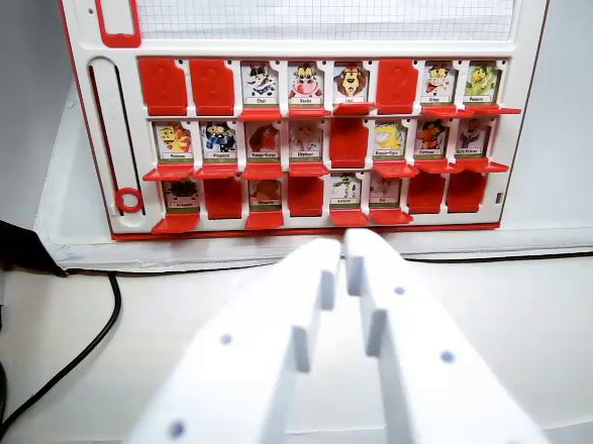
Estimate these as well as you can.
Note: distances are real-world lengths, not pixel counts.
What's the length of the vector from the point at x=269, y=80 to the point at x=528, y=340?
11.1 inches

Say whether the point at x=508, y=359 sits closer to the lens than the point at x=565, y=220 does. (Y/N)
Y

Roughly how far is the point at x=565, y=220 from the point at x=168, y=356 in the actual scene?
13.8 inches

